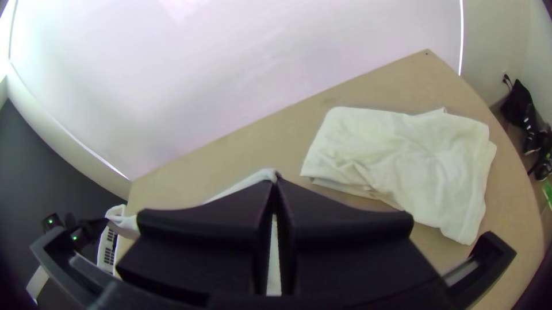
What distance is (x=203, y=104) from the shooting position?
60.7 centimetres

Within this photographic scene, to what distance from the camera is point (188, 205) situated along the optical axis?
0.451m

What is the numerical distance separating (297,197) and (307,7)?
479 millimetres

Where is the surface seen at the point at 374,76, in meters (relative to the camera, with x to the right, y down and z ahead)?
(0.225, -0.128, 0.403)

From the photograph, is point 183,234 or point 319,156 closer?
point 183,234

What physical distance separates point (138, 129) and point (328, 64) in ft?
2.466

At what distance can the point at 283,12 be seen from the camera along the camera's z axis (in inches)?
16.44

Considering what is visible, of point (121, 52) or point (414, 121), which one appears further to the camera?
point (121, 52)

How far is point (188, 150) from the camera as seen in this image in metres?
0.770

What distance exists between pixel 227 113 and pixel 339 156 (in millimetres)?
448

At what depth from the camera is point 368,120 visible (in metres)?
0.299

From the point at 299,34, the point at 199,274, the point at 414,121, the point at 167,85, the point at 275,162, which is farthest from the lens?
the point at 167,85

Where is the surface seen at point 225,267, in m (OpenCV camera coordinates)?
(-0.011, 0.028, 0.033)

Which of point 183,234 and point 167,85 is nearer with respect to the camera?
point 183,234

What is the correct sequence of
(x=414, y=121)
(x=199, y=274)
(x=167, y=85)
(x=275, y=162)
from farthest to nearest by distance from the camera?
1. (x=167, y=85)
2. (x=275, y=162)
3. (x=414, y=121)
4. (x=199, y=274)

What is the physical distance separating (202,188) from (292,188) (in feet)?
1.470

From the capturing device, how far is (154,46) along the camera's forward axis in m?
0.442

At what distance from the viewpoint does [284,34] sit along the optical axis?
1.515ft

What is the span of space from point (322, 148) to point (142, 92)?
59.7cm

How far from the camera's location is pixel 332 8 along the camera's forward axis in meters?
0.409

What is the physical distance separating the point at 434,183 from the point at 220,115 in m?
0.615

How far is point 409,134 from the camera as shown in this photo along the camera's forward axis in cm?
24.6

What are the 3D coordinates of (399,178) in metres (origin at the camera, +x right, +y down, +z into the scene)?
(0.165, 0.063, 0.221)
